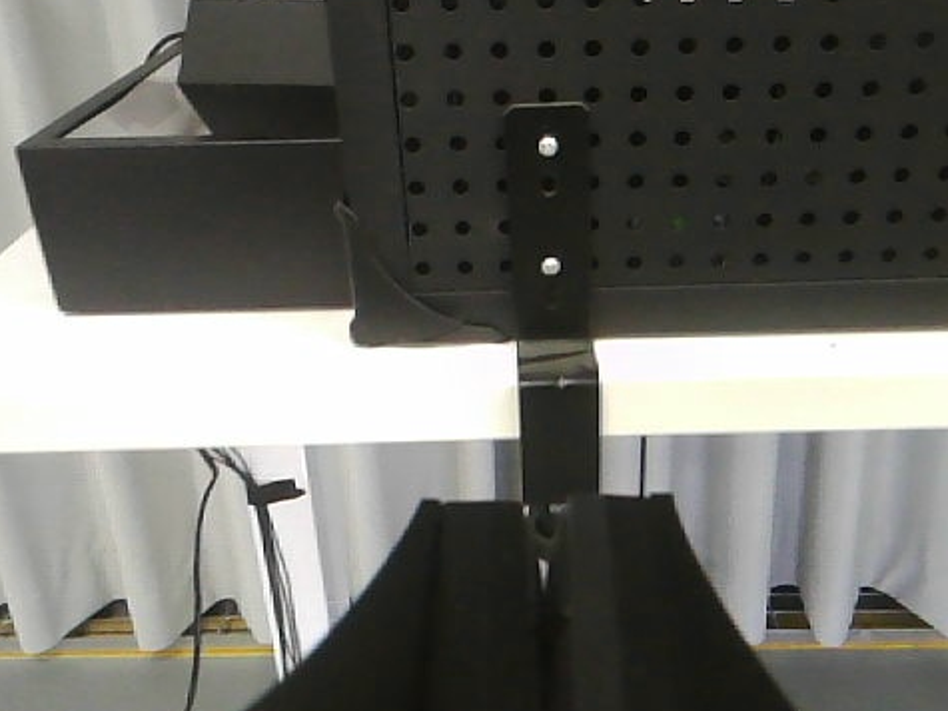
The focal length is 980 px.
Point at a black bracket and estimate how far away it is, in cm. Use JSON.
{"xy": [547, 136], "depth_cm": 34.5}
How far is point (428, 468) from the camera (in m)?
1.30
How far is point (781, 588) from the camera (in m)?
1.40
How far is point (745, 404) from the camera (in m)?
0.37
